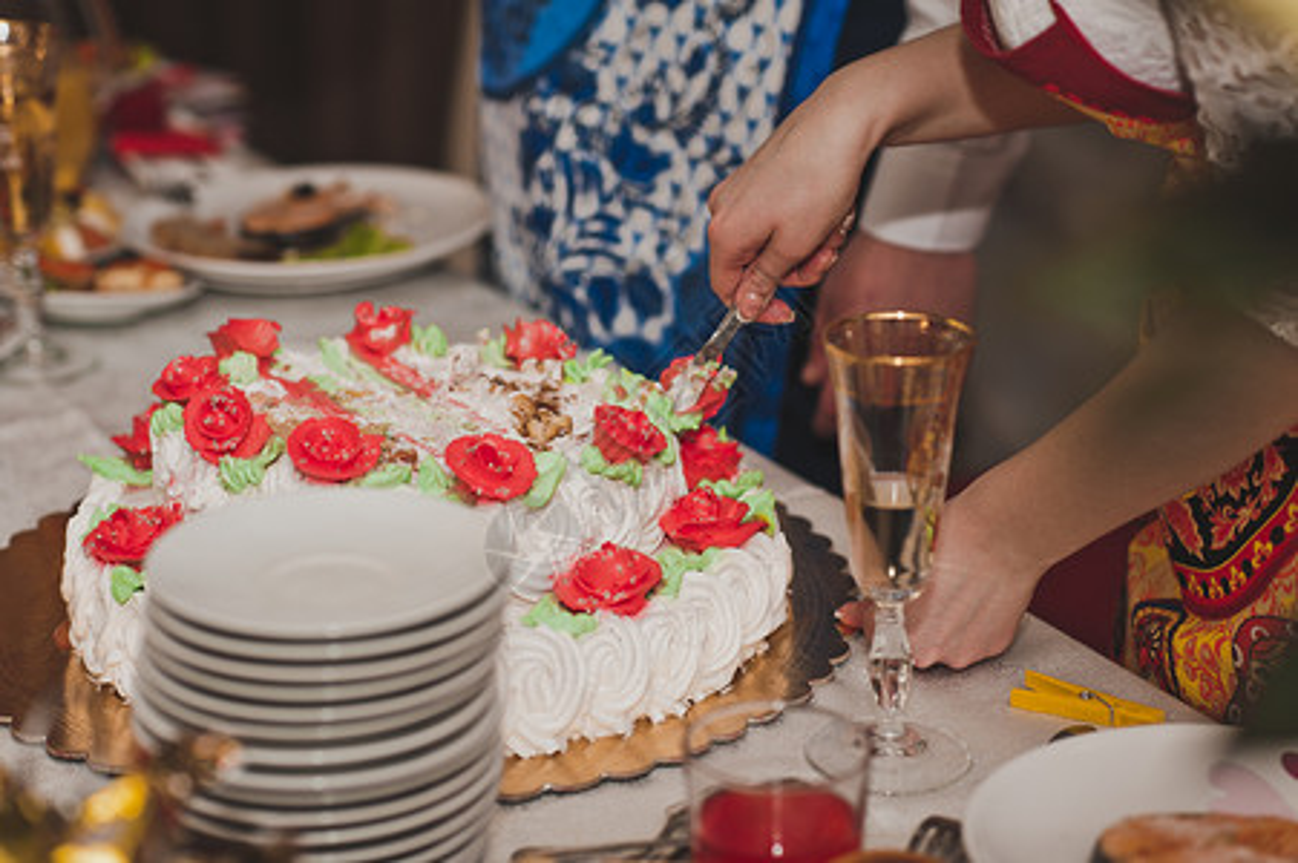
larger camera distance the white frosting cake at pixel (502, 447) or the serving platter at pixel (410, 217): The serving platter
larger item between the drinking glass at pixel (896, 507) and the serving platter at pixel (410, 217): The serving platter
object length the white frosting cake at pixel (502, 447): 305 millimetres
